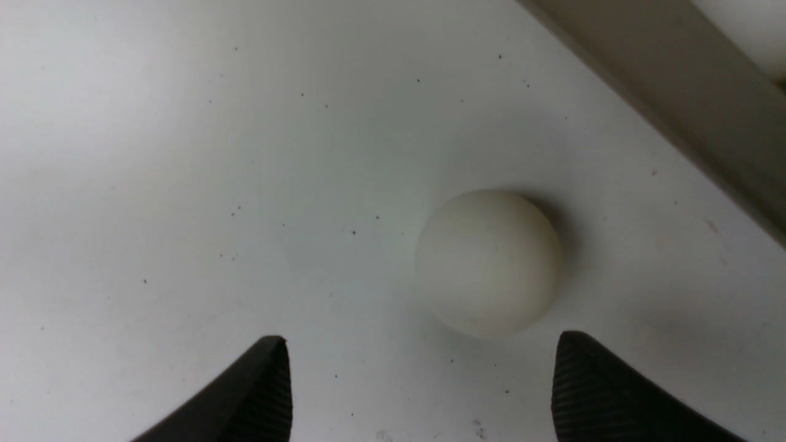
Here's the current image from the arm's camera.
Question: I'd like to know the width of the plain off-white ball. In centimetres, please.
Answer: 3.8 cm

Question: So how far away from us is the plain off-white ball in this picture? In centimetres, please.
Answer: 13.7 cm

